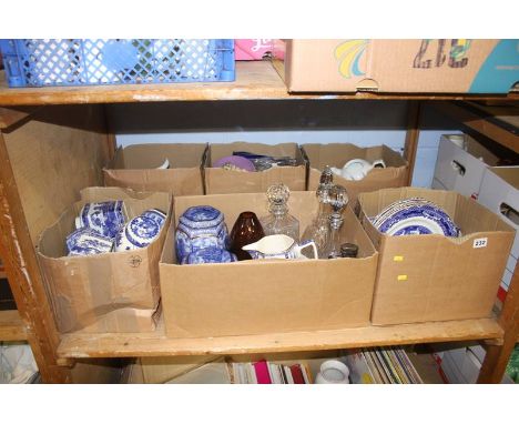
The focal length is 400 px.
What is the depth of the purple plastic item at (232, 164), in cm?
126.6
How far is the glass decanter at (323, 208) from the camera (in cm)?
110.8
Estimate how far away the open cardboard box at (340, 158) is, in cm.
133.3
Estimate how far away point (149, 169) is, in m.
1.166
